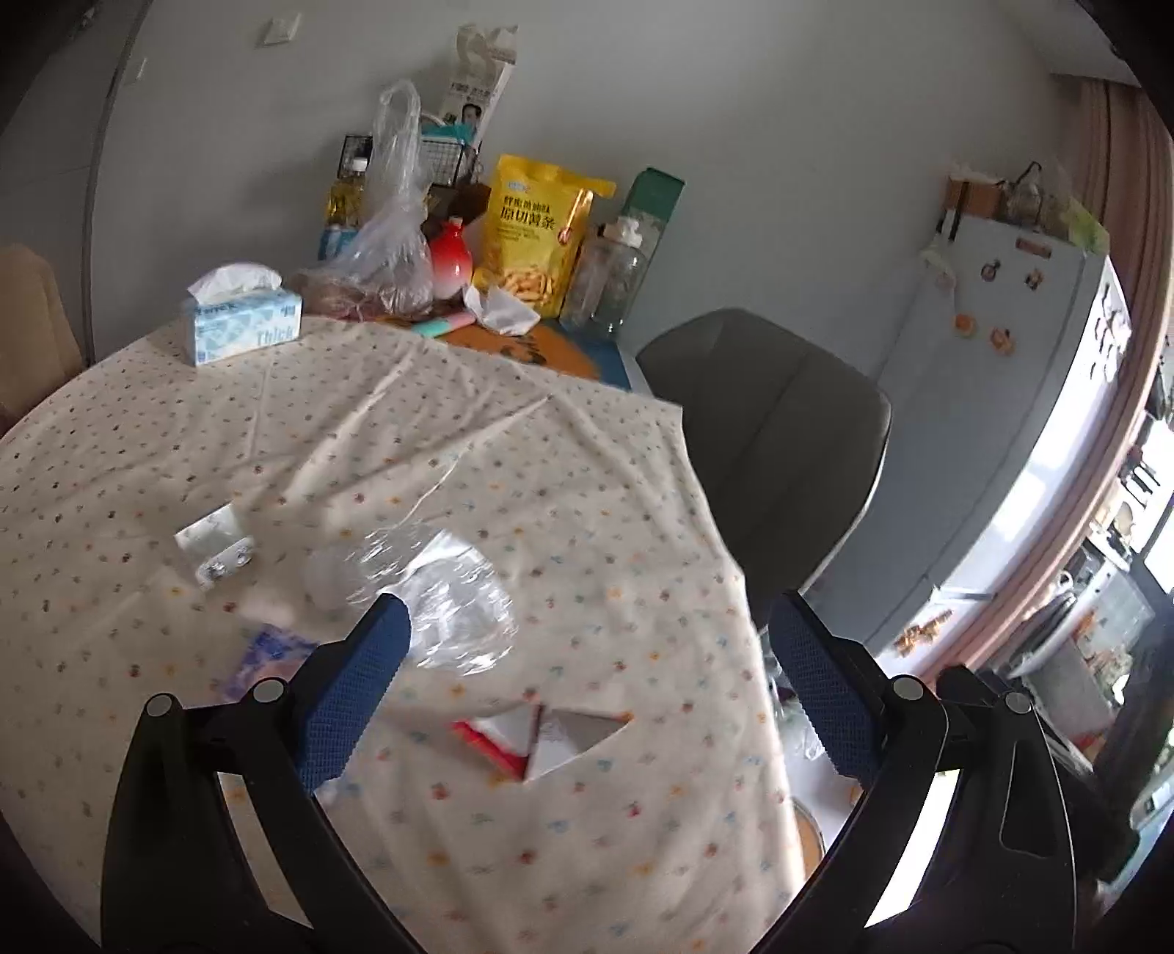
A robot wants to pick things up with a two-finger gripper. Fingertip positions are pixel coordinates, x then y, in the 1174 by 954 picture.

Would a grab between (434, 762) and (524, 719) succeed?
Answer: Yes

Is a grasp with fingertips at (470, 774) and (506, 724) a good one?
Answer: Yes

